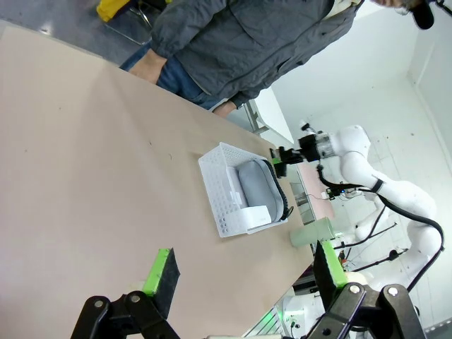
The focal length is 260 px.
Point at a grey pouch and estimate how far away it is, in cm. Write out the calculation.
Position in the image: (263, 191)
Endpoints: (247, 161), (278, 220)
Apparent size = √((278 − 247)² + (220 − 161)²) = 67 px
Actual size ≈ 18.8 cm
Distance = focal length × actual size ÷ apparent size = 260 × 18.8 ÷ 67 = 73.0 cm
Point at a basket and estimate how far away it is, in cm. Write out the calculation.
Position in the image: (219, 162)
Endpoints: (225, 143), (254, 232)
Apparent size = √((254 − 225)² + (232 − 143)²) = 94 px
Actual size ≈ 21.4 cm
Distance = focal length × actual size ÷ apparent size = 260 × 21.4 ÷ 94 = 59.2 cm
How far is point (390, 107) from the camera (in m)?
2.780
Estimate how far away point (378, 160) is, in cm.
281.1
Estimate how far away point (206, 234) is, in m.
0.525
